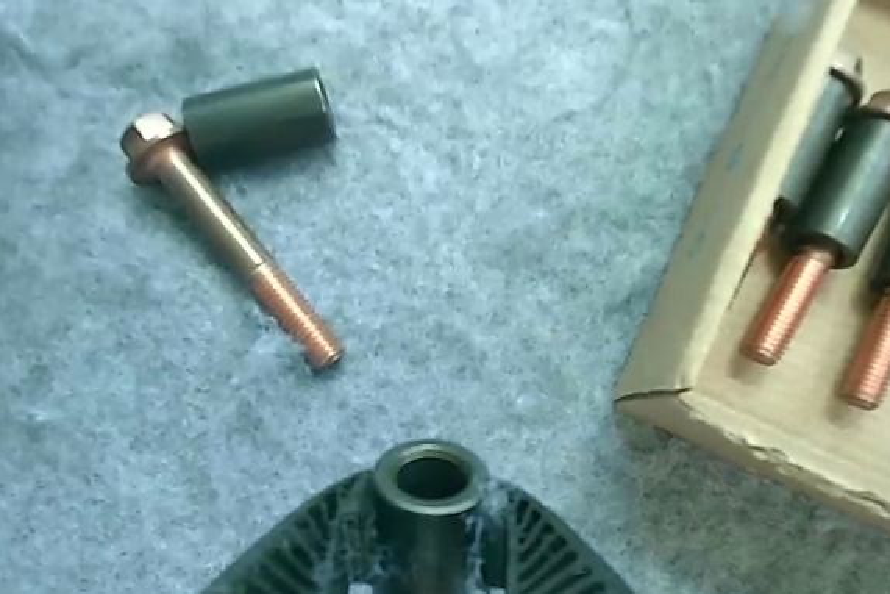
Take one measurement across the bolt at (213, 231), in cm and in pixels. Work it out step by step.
Physical size ≈ 7.3 cm
Opposite edges: (132, 122), (315, 369)
Apparent size = sqrt((315 - 132)^2 + (369 - 122)^2) = 307 px
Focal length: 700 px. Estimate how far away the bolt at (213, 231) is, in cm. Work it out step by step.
Depth = focal length * physical size / apparent size = 700 * 7.3 / 307 = 16.6 cm
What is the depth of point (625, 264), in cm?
18.6
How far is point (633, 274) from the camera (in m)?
0.186
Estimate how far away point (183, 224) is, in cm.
18.3
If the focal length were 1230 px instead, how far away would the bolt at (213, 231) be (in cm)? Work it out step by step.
Depth = focal length * physical size / apparent size = 1230 * 7.3 / 307 = 29.2 cm
